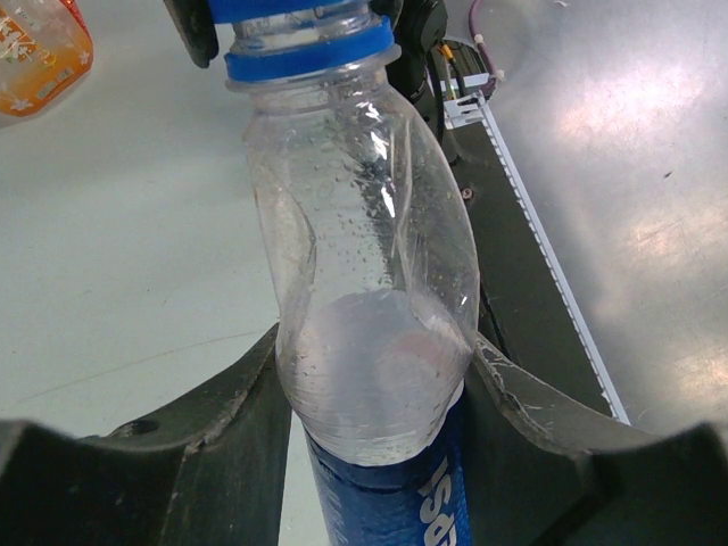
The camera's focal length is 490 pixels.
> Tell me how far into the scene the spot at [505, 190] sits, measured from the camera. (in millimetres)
I'd say 414 millimetres.
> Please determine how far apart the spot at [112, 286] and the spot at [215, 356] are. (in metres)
Roughly 0.103 metres.
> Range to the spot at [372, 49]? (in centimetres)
The depth is 8.0 centimetres.
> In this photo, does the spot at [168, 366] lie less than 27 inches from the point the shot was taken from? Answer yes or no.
yes
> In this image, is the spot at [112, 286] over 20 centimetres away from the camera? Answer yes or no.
yes
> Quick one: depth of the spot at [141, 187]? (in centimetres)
Estimated at 42.1 centimetres.
